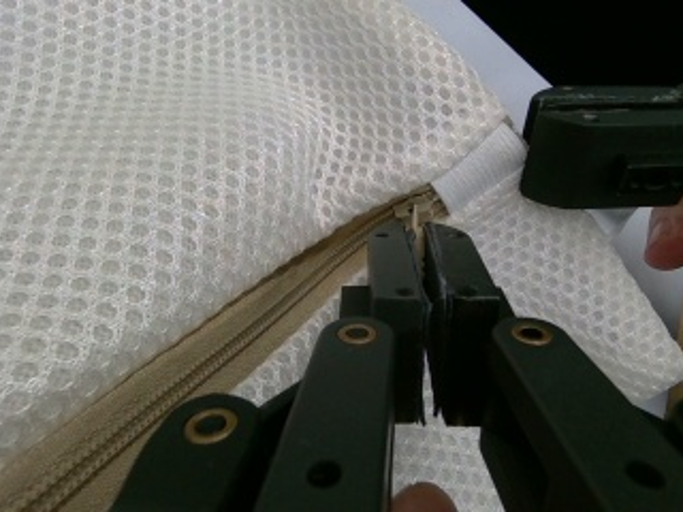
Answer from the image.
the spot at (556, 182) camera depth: 11.6 cm
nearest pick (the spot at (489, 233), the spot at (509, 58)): the spot at (489, 233)
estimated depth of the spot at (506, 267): 12.9 cm
